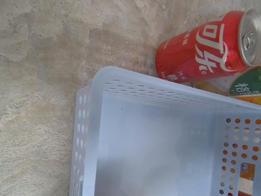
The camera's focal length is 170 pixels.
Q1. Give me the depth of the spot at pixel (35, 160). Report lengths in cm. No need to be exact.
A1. about 17 cm

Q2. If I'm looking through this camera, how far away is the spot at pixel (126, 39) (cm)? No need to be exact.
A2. about 25 cm

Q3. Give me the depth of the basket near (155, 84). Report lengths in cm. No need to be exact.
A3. about 17 cm

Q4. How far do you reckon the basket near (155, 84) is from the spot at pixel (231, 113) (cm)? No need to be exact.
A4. about 25 cm

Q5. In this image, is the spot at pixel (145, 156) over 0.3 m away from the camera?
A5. no

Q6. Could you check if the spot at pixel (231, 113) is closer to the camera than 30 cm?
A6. no

